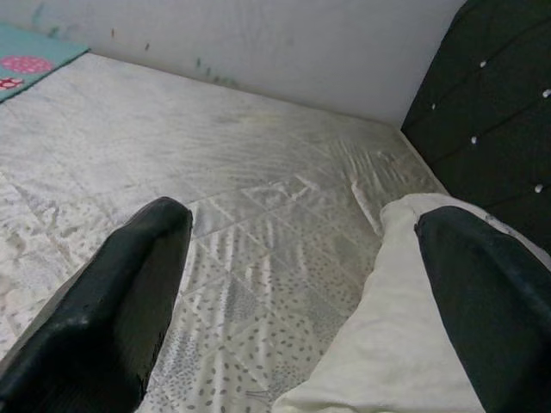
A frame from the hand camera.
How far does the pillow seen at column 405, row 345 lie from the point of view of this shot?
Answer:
approx. 42.5 centimetres
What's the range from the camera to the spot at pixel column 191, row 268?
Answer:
approx. 59.6 centimetres
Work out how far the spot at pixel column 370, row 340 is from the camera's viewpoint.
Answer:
approx. 44.2 centimetres
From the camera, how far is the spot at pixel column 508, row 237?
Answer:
approx. 7.8 centimetres
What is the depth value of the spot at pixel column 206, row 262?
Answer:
approx. 61.6 centimetres
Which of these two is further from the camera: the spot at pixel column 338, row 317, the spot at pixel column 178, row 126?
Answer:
the spot at pixel column 178, row 126
